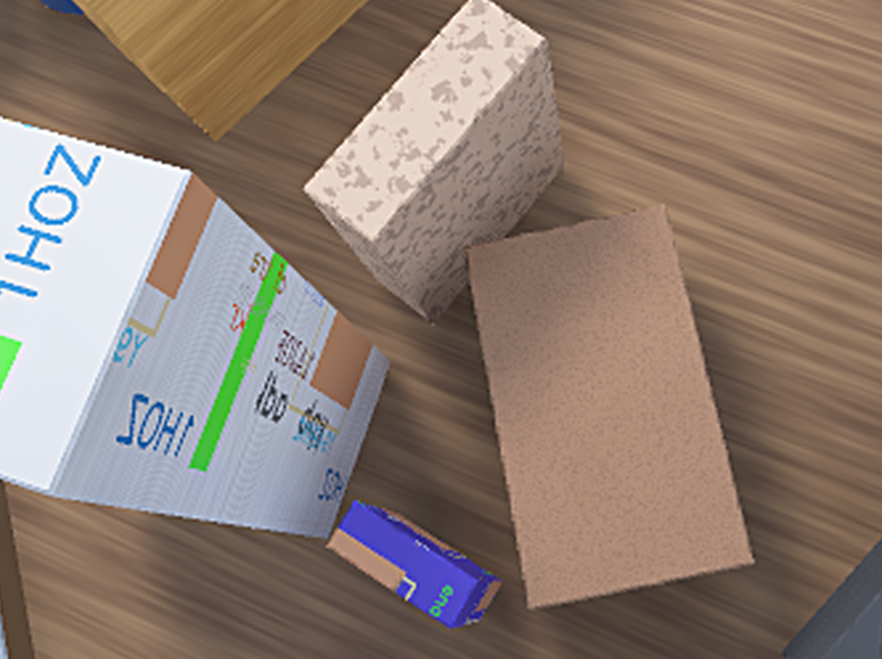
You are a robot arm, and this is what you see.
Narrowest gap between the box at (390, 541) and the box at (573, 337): 1.1 cm
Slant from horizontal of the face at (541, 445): 0 deg
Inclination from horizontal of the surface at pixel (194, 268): 90 deg
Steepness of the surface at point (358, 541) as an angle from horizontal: 0 deg
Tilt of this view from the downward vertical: 16 deg
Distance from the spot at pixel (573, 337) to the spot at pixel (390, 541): 8.1 cm
